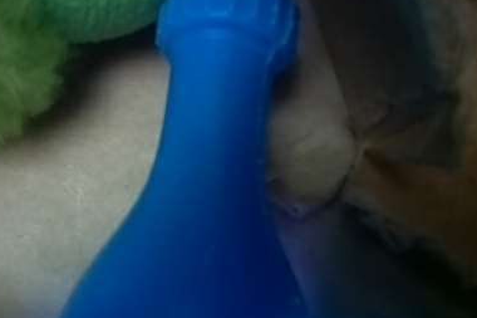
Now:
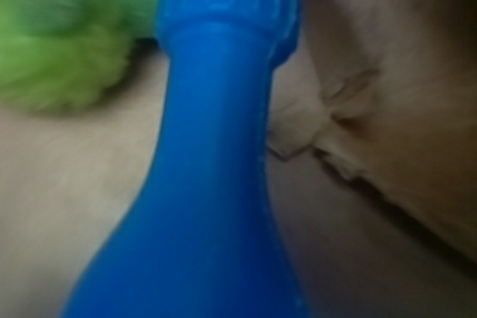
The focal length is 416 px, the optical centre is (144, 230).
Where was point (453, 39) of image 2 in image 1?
out of view
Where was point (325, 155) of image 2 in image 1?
[362, 214]
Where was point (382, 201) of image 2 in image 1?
[439, 275]
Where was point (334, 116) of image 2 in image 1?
[370, 155]
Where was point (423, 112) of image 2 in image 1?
out of view
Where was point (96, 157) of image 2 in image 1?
[27, 215]
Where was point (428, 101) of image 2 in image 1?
out of view
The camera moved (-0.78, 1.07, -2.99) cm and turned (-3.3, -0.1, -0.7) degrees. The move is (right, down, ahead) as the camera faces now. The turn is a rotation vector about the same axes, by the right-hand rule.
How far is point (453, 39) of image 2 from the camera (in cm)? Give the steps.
Same point in image 1: out of view, so can't triangulate
Depth ≈ 8.9 cm
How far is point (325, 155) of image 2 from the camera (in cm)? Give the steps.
Same point in image 1: (362, 214)
Lens distortion: small
With the camera's turn undone = (362, 214) rotated by (3.3, 0.1, 0.7) degrees = (364, 193)
Disparity in x = 364 − 325 = 39 px
Pixels from centre = 364 − 144 = 220 px
Depth = (focal length × move right − pixels from centre × move ahead) ÷ disparity = (416 × (-0.78) − 220 × (-2.99)) ÷ 39 = (-324.48 − (-657.8)) ÷ 39 = 333.32 ÷ 39 = 8.5 cm
